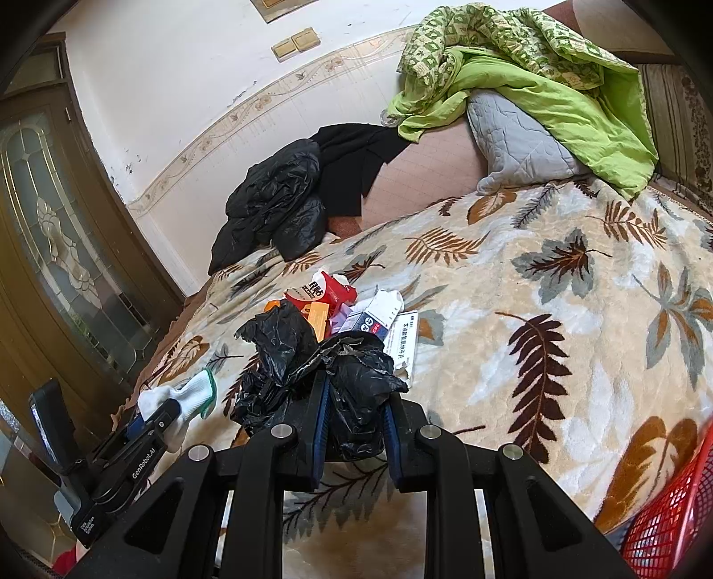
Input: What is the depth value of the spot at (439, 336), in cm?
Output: About 29.0 cm from the camera.
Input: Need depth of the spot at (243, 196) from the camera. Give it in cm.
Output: Maybe 77.8 cm.
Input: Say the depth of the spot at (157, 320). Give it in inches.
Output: 40.3 in, roughly.
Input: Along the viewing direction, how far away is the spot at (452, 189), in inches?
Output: I'd estimate 25.2 in.
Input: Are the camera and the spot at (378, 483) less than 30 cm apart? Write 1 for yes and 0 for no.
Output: 1
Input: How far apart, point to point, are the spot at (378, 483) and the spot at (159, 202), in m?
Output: Estimated: 1.398 m.
